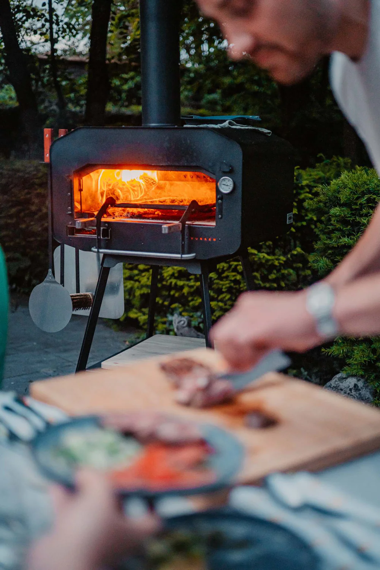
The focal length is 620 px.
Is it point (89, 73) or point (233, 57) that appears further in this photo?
point (89, 73)

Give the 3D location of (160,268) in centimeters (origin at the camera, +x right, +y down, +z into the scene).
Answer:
(-23, -13, 479)

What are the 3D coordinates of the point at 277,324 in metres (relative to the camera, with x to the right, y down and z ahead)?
(0.15, 0.07, 1.05)

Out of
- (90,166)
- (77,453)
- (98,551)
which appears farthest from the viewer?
(90,166)

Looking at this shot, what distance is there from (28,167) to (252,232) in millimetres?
3580

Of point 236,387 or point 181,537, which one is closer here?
point 181,537

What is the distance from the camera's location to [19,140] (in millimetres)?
6262

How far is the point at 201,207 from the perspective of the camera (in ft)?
10.5

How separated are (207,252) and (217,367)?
1.57 m

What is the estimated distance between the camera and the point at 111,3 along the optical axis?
5.87m

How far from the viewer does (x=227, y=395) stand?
123 centimetres

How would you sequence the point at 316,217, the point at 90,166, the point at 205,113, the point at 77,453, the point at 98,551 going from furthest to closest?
1. the point at 205,113
2. the point at 316,217
3. the point at 90,166
4. the point at 77,453
5. the point at 98,551

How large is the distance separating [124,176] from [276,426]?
2569mm

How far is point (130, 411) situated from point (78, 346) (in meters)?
3.83

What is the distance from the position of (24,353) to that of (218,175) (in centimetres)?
251

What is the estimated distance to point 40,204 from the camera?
19.8 feet

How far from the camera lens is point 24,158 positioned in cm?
624

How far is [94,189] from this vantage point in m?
3.48

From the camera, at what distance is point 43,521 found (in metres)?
0.80

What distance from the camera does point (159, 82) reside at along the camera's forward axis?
3.44 m

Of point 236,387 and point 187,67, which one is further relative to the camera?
point 187,67

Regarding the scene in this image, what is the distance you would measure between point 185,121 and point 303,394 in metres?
2.55

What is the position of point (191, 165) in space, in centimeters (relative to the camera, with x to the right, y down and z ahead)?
(1, -58, 298)
